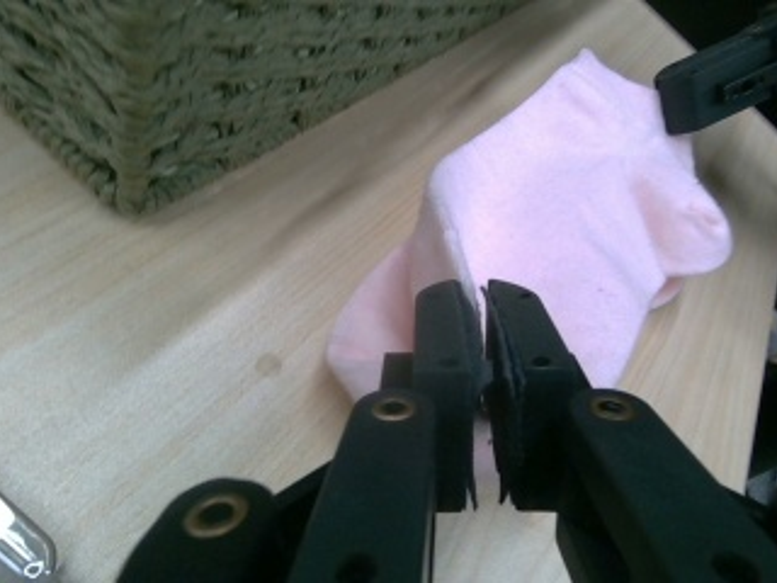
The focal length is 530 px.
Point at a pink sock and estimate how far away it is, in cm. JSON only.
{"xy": [588, 205], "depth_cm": 18.3}
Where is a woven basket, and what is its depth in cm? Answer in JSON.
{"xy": [210, 83], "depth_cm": 11.4}
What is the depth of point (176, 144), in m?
0.12
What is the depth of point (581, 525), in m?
0.07
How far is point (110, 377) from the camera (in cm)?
11.3
